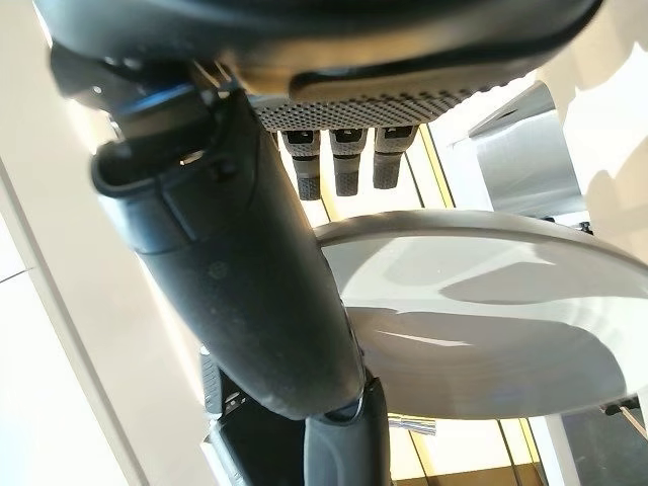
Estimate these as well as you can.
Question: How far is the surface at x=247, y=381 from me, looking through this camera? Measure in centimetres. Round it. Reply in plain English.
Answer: Looks like 8 cm.

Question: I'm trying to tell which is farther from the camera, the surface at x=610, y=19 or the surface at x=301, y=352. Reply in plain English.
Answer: The surface at x=610, y=19 is the more distant one.

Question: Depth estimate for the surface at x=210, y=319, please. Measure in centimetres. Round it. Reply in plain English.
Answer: 7 cm.

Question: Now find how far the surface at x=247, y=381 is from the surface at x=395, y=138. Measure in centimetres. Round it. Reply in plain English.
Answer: Looks like 11 cm.

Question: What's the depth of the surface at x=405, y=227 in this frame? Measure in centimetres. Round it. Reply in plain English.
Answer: It's roughly 12 cm from the lens.

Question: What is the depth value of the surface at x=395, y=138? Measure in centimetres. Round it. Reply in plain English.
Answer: I'd estimate 14 cm.

